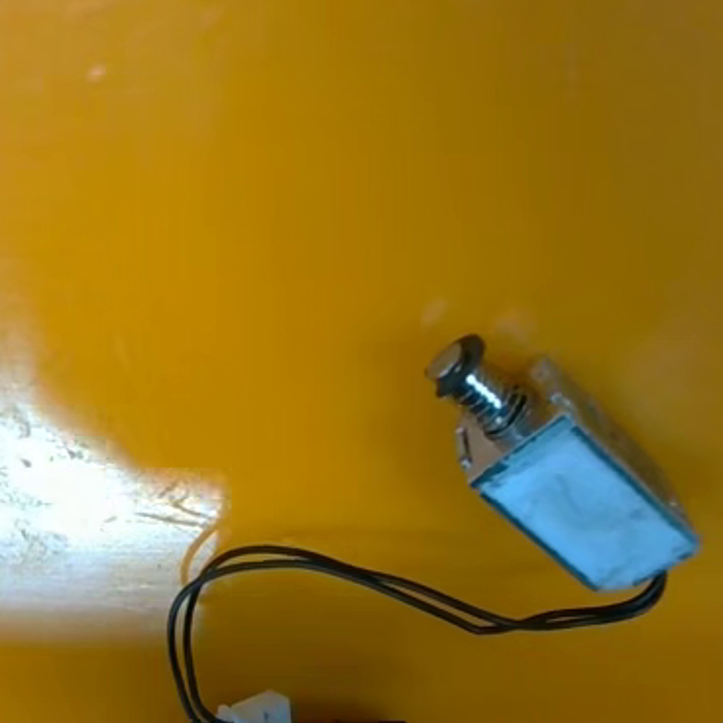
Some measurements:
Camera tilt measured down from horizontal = 60 deg
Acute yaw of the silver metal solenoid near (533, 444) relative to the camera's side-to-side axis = 42 deg
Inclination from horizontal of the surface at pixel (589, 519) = 3 deg
